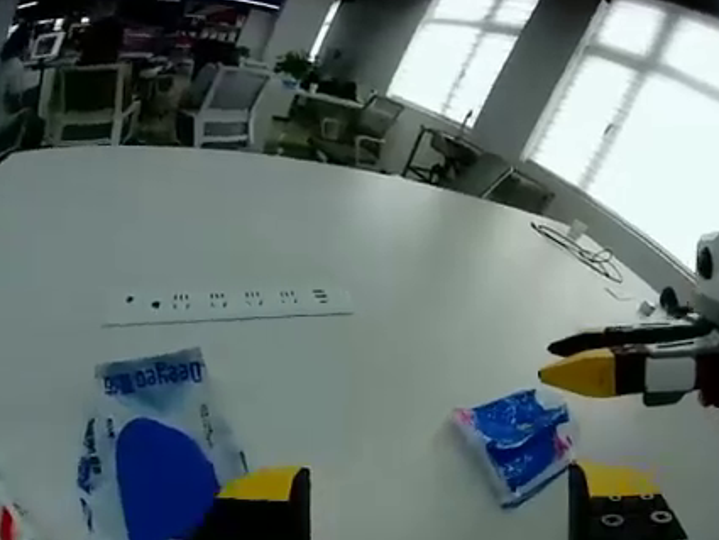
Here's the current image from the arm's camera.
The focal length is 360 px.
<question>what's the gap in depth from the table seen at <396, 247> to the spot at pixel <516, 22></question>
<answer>1.91 m</answer>
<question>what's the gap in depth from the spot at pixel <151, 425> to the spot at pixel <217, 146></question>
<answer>1.93 m</answer>
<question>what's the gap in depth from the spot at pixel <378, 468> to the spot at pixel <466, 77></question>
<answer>2.84 m</answer>
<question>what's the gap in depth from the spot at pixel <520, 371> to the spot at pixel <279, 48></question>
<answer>4.27 m</answer>
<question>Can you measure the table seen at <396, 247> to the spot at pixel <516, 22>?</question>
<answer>3.28 m</answer>
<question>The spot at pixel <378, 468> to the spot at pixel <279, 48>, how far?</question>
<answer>5.87 m</answer>
